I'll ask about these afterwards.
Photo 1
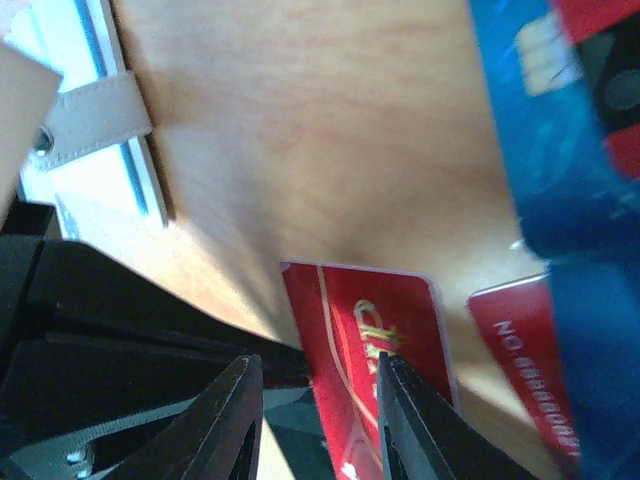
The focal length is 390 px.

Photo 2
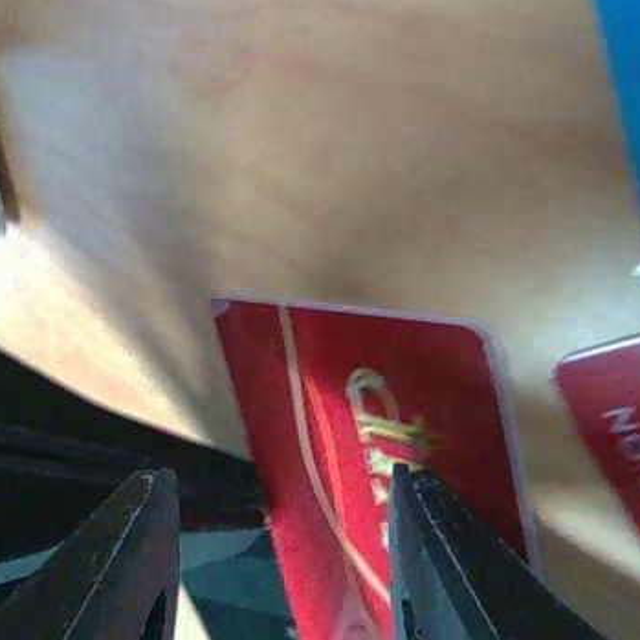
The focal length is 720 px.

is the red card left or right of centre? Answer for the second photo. right
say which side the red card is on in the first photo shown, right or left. right
